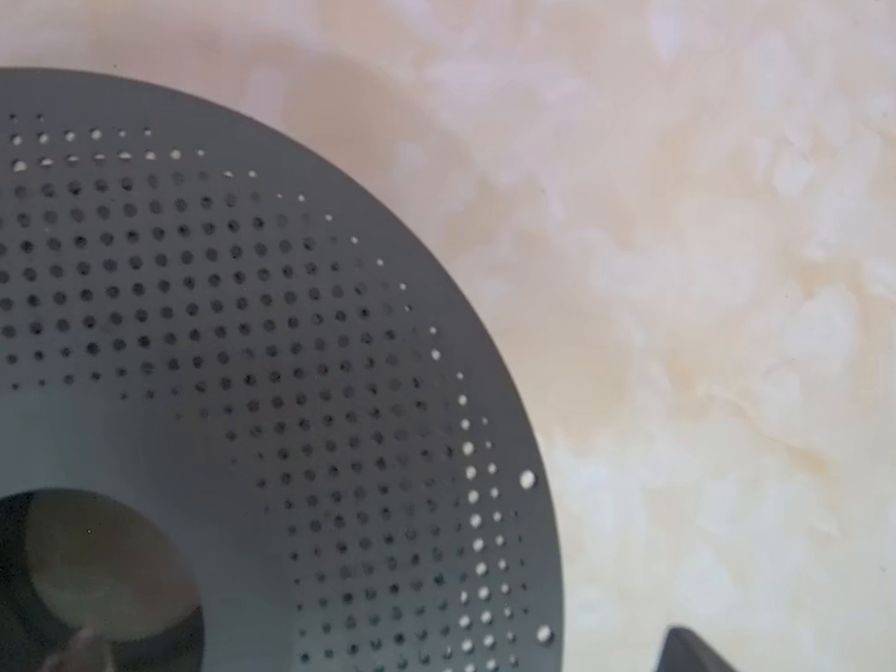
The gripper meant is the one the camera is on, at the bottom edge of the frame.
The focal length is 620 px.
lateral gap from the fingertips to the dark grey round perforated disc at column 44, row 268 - left: 0.062 m
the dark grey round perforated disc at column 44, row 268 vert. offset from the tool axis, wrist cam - up: 0.040 m
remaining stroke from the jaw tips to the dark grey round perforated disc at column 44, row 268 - 0.050 m
